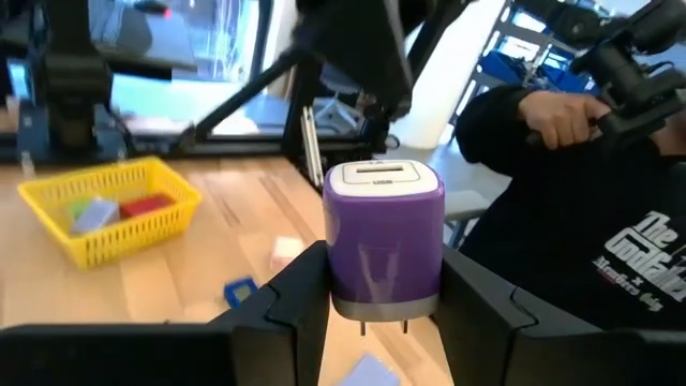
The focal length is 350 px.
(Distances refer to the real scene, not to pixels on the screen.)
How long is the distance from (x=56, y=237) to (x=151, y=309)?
122 millimetres

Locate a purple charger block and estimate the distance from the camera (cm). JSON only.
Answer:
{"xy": [383, 241], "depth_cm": 8.0}

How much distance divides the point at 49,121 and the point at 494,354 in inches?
24.07

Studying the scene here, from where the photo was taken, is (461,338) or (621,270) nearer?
(461,338)

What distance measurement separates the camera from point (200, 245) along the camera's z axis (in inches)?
17.82

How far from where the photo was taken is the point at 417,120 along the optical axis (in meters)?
3.39

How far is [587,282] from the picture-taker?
504mm

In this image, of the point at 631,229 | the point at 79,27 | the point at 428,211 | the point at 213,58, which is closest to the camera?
the point at 428,211

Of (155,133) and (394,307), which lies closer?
(394,307)

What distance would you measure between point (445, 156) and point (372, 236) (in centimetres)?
350.8

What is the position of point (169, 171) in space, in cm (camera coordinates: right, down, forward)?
(-24.2, -3.5, 47.4)

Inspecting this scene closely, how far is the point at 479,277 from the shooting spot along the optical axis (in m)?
0.08

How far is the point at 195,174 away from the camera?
581 mm

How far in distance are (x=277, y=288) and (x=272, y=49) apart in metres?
3.61

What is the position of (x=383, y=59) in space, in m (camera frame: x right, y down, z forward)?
(0.013, -0.048, 0.123)

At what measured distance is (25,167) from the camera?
45.4 centimetres

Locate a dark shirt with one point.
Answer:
[580, 214]

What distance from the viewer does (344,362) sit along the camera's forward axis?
0.37 meters

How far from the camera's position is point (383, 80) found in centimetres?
12.2
